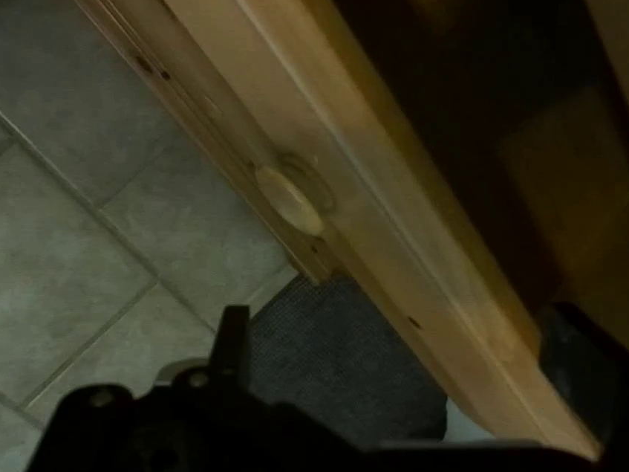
3D dist pixel (x=36, y=386) to pixel (x=48, y=25) = 0.580 metres
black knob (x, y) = not in the image
round wooden knob position in the image = (x=287, y=201)
